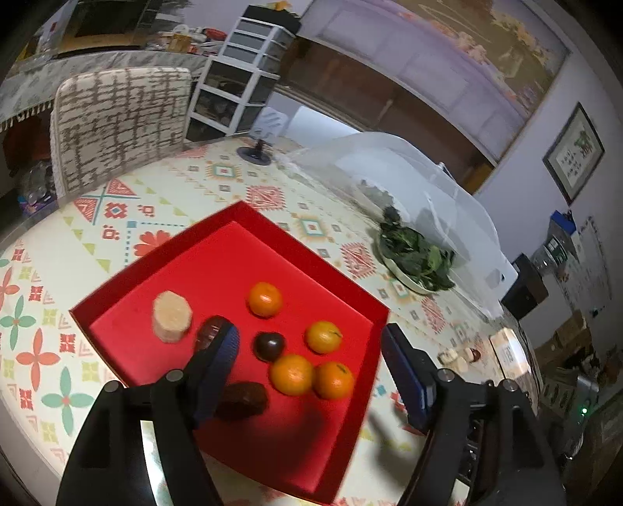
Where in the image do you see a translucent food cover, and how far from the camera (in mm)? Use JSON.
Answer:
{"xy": [409, 182], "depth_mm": 547}

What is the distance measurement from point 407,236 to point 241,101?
122.3 centimetres

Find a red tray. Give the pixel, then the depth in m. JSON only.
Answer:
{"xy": [241, 217], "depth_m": 0.291}

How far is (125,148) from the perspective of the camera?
0.381 meters

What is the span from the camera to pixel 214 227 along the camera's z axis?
26.0 cm

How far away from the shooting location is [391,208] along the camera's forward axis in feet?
1.409

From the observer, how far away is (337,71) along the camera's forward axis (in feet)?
3.918

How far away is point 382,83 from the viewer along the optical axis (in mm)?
1152

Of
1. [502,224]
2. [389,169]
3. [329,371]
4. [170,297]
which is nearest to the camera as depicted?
[170,297]

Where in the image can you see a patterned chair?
(120, 124)

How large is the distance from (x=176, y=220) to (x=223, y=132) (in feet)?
4.174

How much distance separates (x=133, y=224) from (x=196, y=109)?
1431mm

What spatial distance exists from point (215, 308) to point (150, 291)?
64mm

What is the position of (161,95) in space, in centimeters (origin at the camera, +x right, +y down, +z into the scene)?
(-36.1, -40.3, 38.6)

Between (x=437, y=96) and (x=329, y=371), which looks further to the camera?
(x=437, y=96)

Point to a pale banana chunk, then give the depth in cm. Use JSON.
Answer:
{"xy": [171, 317], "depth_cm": 15.6}

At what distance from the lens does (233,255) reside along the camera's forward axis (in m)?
0.261

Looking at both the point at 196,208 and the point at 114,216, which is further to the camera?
the point at 196,208

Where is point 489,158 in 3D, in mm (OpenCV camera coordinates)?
(1113, -648, 1071)

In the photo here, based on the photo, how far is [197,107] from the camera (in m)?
1.158

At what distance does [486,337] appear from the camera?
0.465 metres
